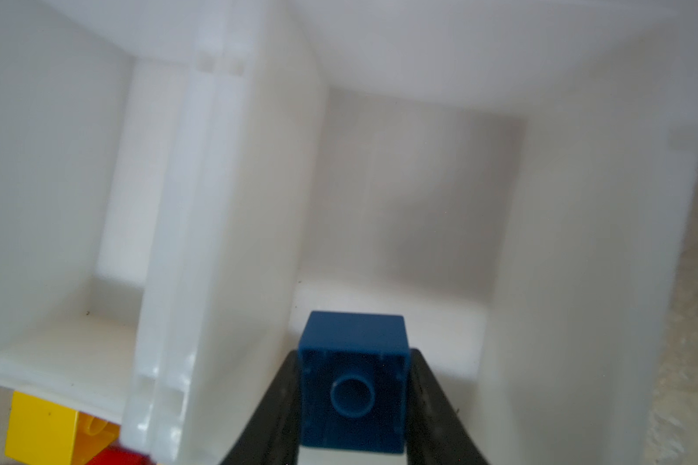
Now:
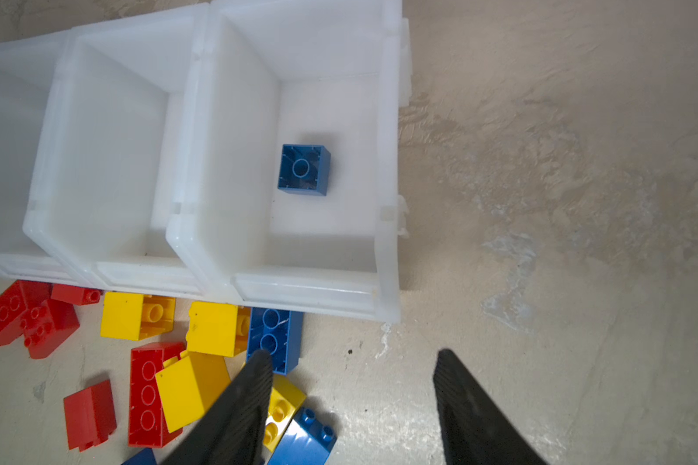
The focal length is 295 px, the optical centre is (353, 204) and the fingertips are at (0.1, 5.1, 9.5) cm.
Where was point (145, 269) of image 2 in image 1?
[81, 391]
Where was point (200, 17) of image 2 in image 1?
out of view
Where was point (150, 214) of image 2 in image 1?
[97, 253]
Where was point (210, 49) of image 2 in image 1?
[238, 52]
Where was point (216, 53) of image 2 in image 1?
[250, 65]
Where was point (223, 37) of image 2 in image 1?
[268, 25]
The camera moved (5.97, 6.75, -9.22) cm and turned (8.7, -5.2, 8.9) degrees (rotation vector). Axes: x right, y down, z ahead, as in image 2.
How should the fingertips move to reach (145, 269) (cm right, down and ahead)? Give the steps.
In image 1: (81, 391)
Lens distortion: small
Without the rotation = (81, 391) rotated by (-8.7, 5.2, -8.9) degrees = (133, 485)
Disparity in y = 485 - 269 = 216 px
Pixels from centre = 485 - 204 = 281 px
Depth = (focal length × move down - pixels from centre × move ahead) / disparity = (295 × 6.75 - 281 × (-9.22)) / 216 = (1991.25 - (-2590.82)) / 216 = 4582.07 / 216 = 21.2 cm
Right of the camera ≈ -15.0 cm
Down from the camera ≈ 4.3 cm
Offset = (right, down, depth) - fingertips = (-15.0, 4.3, 21.2) - (0.1, 5.1, 9.5) = (-15.1, -0.8, 11.7) cm
Between the fingers? no
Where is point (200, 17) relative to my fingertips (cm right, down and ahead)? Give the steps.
In image 1: out of view, so can't triangulate
Depth ≈ 18.9 cm
Right of the camera ≈ -9.8 cm
Down from the camera ≈ -11.2 cm
Offset = (right, down, depth) - fingertips = (-9.8, -11.2, 18.9) - (0.1, 5.1, 9.5) = (-9.9, -16.3, 9.4) cm
Between the fingers? no
